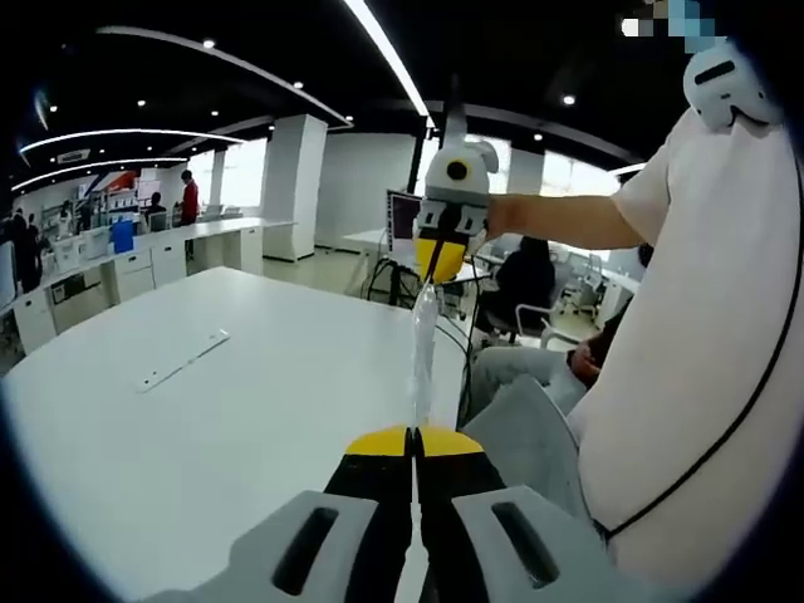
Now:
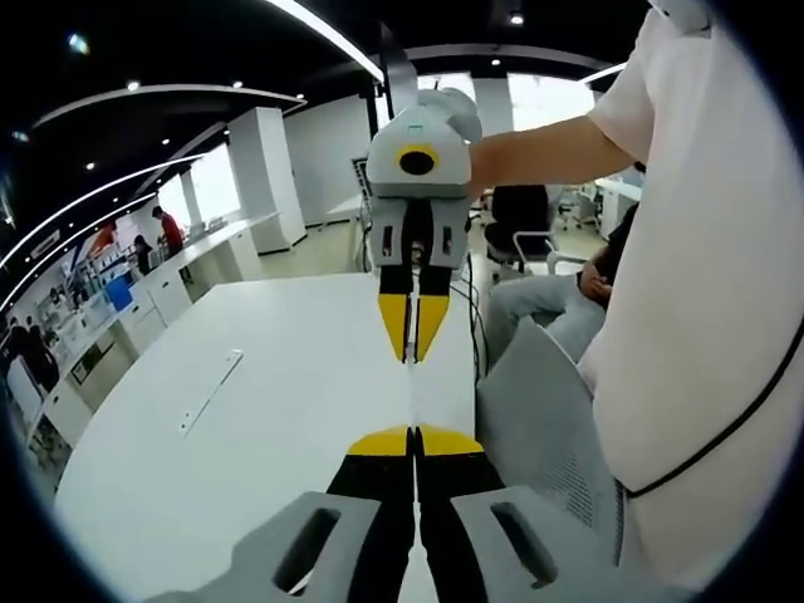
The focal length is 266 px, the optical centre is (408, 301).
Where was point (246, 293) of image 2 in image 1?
[248, 283]
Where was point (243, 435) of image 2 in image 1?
[206, 412]
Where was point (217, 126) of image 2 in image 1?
[265, 118]
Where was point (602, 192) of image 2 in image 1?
[606, 284]
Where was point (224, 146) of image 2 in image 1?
[264, 140]
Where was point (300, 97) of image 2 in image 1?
[349, 119]
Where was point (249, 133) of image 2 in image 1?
[291, 137]
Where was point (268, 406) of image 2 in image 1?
[241, 393]
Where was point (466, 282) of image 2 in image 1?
[462, 332]
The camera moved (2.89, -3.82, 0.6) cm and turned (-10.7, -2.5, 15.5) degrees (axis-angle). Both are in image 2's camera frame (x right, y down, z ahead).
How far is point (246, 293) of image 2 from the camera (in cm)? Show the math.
Match in image 1: (248, 283)
Lens distortion: too large to triangulate
Estimated depth ~ 94.0 cm
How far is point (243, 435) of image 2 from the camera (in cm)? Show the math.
Match in image 1: (206, 412)
Lens distortion: too large to triangulate
Estimated depth ~ 38.4 cm
